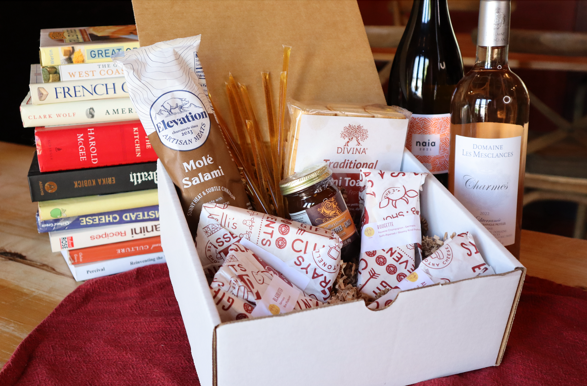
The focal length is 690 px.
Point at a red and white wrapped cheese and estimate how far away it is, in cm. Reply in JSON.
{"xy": [273, 239], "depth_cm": 76.4}
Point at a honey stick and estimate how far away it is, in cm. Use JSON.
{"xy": [272, 132], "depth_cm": 96.1}
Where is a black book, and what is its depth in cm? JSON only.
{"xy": [90, 181], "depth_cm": 92.4}
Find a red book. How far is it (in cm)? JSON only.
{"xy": [92, 145], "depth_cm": 91.9}
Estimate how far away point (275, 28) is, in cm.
98.8
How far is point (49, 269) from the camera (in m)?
0.950
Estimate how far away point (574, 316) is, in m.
0.814
